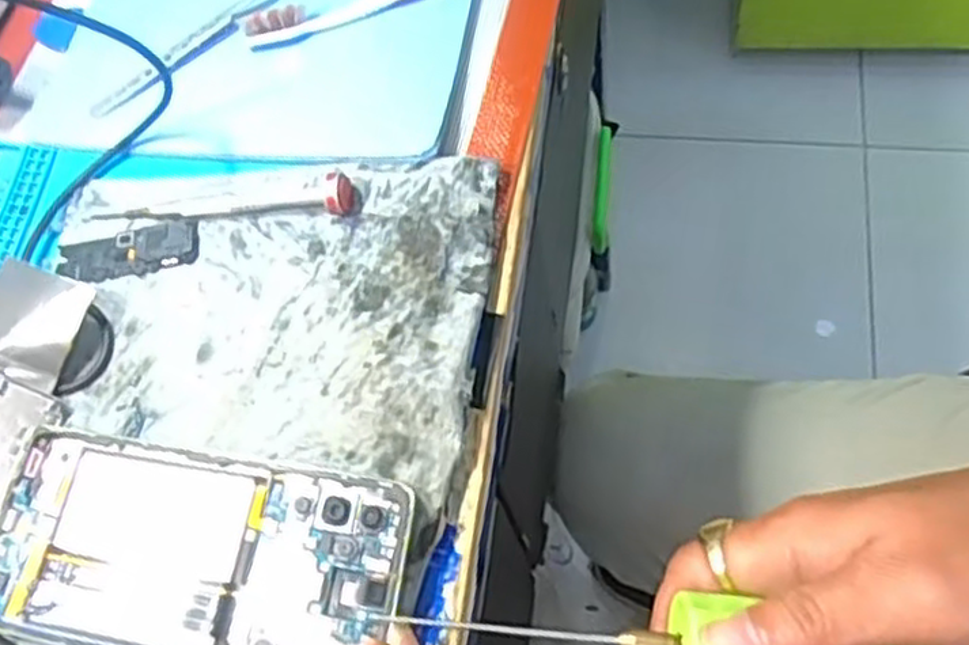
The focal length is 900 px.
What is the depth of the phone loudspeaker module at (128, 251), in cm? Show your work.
Endpoints: (56, 271), (198, 235)
Physical size ≈ 6.4 cm
Size in pixels = sqrt((198 - 56)^2 + (271 - 235)^2) = 146 px
Depth = focal length * physical size / size in pixels = 900 * 6.4 / 146 = 39.5 cm
